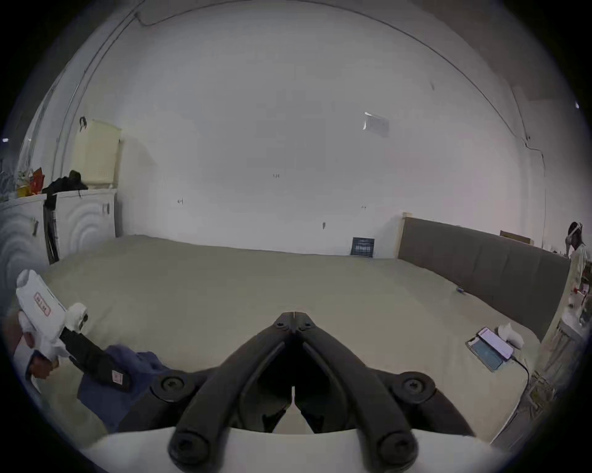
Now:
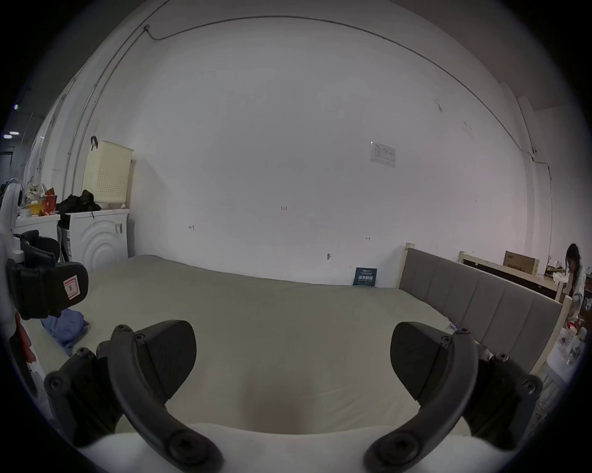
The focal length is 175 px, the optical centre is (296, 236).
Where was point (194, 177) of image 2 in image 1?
[183, 151]
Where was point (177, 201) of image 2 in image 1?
[166, 176]
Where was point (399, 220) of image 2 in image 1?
[394, 190]
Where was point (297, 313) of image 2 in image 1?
[294, 278]
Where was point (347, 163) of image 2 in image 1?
[340, 132]
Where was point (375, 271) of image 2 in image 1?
[372, 241]
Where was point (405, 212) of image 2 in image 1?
[400, 182]
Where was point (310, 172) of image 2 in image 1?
[302, 140]
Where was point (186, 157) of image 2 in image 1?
[175, 132]
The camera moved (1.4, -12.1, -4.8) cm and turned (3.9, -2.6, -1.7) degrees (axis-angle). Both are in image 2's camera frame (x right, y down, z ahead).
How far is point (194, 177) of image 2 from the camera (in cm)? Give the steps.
Same point in image 1: (183, 151)
Lens distortion: too large to triangulate
Depth ≈ 105.1 cm
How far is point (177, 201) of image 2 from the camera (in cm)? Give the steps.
Same point in image 1: (166, 176)
Lens distortion: too large to triangulate
Depth ≈ 106.5 cm
